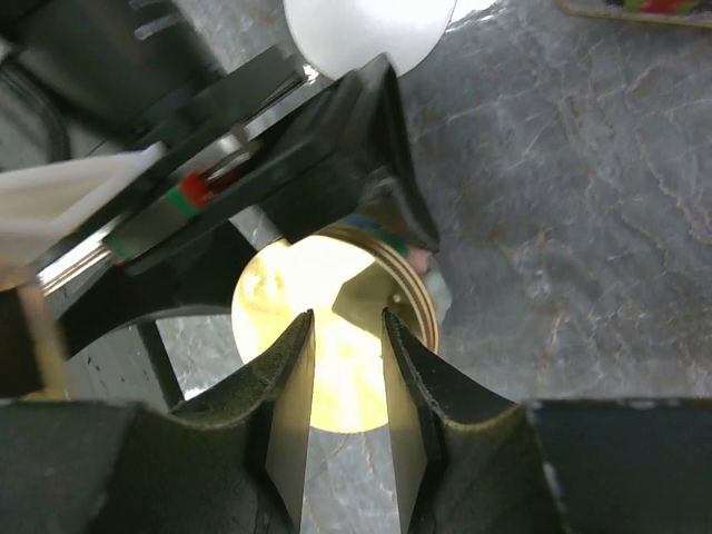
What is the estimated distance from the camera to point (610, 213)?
0.569 ft

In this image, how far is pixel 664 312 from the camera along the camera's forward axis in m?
0.176

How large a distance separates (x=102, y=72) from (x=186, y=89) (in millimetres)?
19

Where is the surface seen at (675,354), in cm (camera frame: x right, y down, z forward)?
(13.4, 3.6, 17.9)

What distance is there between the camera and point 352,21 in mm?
191

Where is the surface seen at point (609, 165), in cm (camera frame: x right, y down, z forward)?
(10.0, -4.0, 16.9)

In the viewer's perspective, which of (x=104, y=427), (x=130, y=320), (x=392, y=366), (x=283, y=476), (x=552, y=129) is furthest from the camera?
(x=552, y=129)

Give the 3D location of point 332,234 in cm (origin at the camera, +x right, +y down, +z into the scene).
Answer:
(-0.8, -1.2, 15.7)

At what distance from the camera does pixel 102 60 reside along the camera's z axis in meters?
0.101

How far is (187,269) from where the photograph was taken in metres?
0.176

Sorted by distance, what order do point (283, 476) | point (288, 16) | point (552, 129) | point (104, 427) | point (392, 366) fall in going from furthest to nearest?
point (288, 16) → point (552, 129) → point (392, 366) → point (283, 476) → point (104, 427)

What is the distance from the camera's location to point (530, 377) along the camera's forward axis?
207 millimetres

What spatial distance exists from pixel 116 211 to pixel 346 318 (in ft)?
0.288

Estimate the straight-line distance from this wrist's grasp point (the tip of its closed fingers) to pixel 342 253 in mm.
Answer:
27

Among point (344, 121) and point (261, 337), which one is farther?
point (261, 337)

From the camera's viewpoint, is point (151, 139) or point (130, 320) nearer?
point (151, 139)

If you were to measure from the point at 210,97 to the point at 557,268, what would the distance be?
158 millimetres

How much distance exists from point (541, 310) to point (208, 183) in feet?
0.525

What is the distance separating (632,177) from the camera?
16.7 cm

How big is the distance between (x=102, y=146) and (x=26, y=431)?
0.094m

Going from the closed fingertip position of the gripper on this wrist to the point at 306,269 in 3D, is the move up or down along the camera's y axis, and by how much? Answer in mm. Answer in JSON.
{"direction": "up", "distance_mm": 20}

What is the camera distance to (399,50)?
18.7 cm

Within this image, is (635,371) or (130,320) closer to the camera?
(130,320)

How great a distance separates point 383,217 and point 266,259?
51 mm

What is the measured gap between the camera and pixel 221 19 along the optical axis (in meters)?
0.215

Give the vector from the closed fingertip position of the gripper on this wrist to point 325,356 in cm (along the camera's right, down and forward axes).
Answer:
(-0.9, 1.3, 1.7)

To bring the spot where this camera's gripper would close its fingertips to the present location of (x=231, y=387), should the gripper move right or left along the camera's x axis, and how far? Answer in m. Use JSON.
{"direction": "left", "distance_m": 0.023}
